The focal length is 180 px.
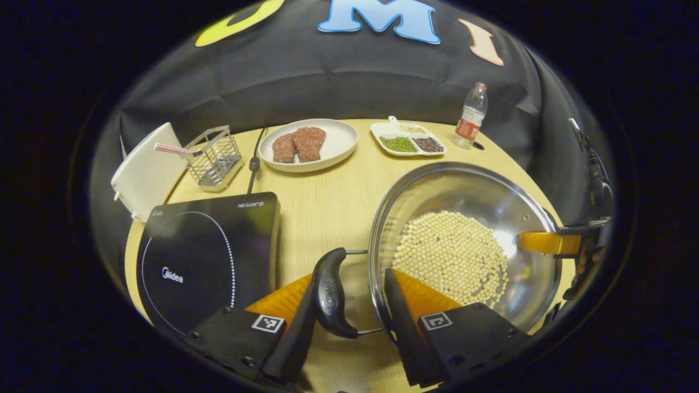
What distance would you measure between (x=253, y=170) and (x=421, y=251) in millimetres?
292

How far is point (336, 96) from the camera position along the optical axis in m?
0.420

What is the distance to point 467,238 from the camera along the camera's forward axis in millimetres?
197

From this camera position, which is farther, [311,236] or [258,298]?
[311,236]

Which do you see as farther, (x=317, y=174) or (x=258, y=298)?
(x=317, y=174)

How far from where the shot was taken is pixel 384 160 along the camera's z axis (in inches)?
13.16

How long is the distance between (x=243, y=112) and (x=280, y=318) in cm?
57.6

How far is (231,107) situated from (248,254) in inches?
20.25

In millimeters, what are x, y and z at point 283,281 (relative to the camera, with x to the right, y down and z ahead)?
(-78, 111, 174)

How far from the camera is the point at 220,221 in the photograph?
0.166 m

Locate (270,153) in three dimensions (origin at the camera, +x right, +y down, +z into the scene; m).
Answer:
(-0.170, -0.110, 0.337)

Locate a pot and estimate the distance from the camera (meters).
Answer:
[464,245], 0.189 meters

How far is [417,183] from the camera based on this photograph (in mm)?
186

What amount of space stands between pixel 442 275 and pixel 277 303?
0.177 metres

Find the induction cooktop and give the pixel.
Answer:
(205, 256)

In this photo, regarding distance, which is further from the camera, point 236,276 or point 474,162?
point 474,162

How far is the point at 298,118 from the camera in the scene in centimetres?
46.0

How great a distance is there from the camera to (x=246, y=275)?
126 millimetres

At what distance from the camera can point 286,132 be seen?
39.0cm
